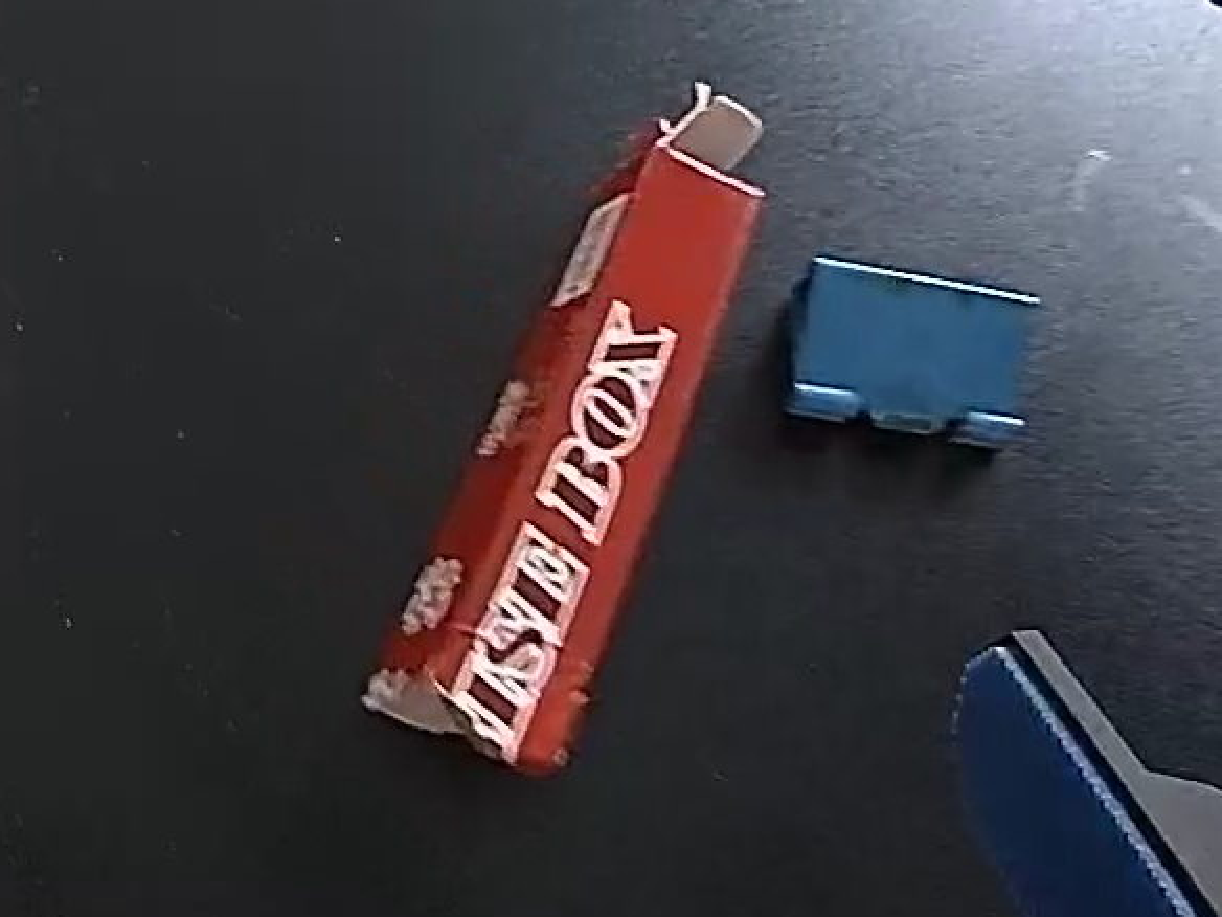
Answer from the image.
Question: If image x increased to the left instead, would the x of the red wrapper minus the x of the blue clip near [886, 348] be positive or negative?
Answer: positive

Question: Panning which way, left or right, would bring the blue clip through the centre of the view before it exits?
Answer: right

